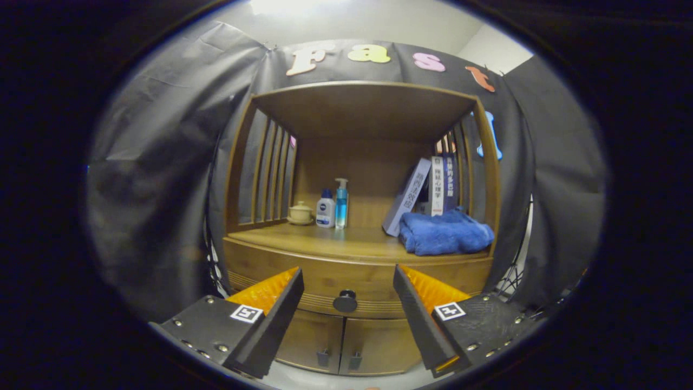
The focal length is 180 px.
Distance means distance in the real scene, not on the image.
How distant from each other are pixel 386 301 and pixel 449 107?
0.508 m

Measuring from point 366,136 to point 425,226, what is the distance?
46.9cm

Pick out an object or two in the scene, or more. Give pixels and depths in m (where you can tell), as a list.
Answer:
- drawer [346, 279]: 0.264 m
- folded blue towel [446, 232]: 0.267 m
- wooden cabinet [260, 271]: 0.280 m
- clear blue pump bottle [341, 203]
- countertop [335, 244]: 0.354 m
- saucer [301, 223]: 0.559 m

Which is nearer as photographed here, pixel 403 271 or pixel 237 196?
pixel 403 271

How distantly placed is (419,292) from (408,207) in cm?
37.4

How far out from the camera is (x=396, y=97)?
1.108 feet

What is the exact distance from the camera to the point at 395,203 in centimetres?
56.9

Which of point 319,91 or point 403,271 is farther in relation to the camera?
point 319,91

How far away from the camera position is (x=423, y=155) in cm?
62.6

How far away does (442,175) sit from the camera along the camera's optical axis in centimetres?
44.4

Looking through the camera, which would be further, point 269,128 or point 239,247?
point 269,128

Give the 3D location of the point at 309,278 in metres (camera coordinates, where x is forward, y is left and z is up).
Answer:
(0.270, 0.071, -0.148)

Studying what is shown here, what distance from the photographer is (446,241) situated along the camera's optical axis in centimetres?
26.1

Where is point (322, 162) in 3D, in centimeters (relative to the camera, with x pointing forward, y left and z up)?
(66.9, 11.2, 17.9)

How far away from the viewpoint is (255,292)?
0.091m

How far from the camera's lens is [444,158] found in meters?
0.443

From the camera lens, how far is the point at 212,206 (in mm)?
593

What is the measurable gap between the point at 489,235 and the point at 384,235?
0.275 m
